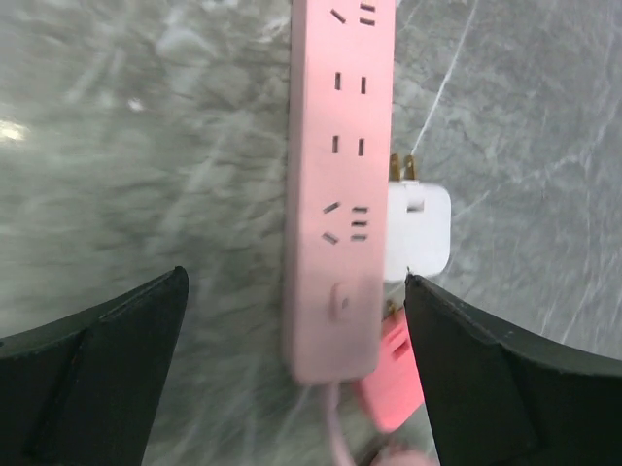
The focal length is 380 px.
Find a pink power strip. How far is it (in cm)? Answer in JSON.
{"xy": [342, 38], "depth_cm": 17.0}
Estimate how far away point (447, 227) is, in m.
0.235
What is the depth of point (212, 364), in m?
0.175
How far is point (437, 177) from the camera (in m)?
0.252
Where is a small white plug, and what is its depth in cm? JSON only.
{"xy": [420, 206], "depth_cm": 22.2}
